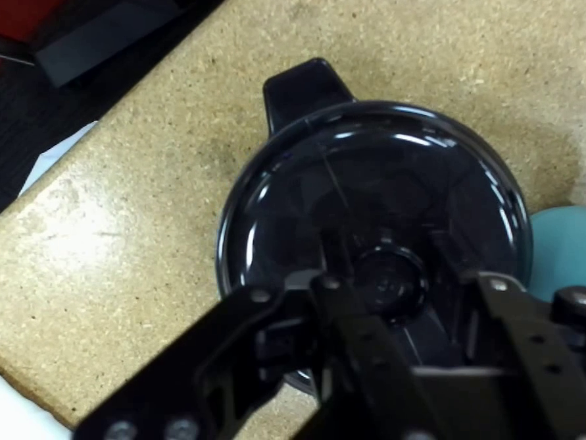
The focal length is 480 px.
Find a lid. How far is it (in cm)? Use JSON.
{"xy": [375, 198], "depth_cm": 17.3}
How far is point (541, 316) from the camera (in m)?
0.11
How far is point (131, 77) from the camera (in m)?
0.97
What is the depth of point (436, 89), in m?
0.24
